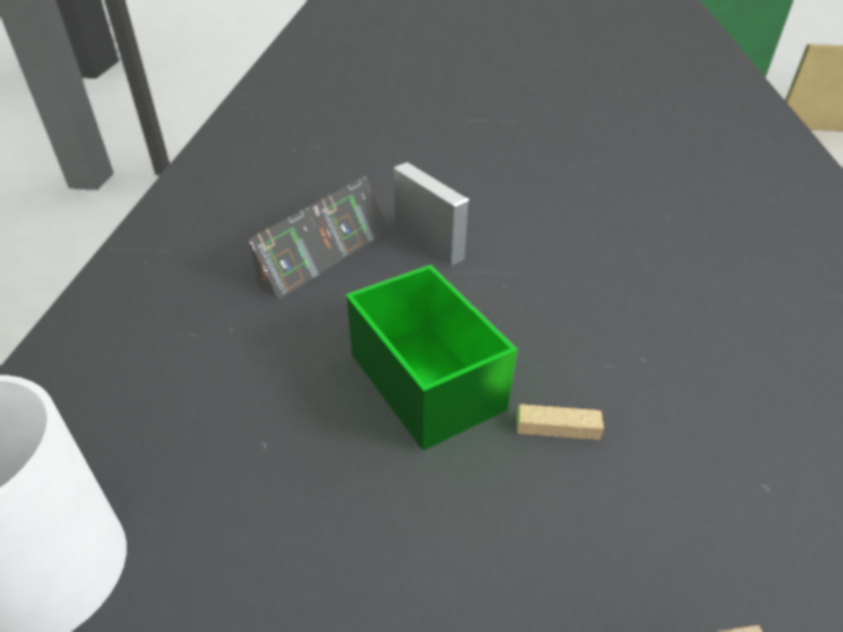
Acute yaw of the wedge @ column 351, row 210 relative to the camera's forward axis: 39°
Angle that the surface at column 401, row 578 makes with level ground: 0°
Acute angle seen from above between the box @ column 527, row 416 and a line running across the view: 5°
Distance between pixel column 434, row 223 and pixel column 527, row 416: 20.4 cm
